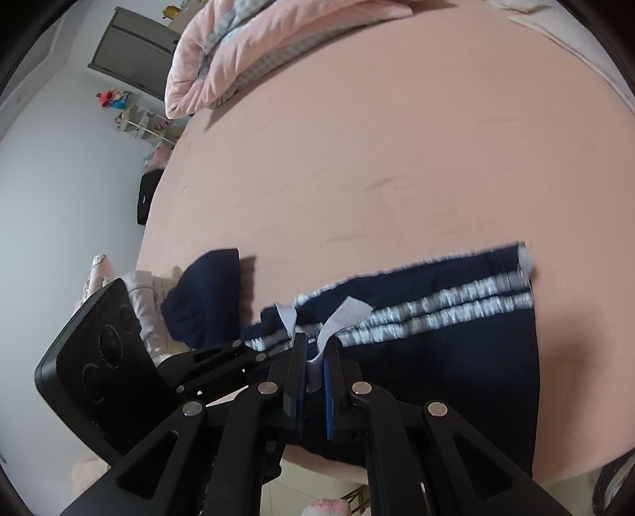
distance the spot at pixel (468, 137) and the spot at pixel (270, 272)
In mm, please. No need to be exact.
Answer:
317
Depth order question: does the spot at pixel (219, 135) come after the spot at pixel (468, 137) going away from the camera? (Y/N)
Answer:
Y
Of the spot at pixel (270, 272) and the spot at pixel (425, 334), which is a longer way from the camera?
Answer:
spot at pixel (270, 272)
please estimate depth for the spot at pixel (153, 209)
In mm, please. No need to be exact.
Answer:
997
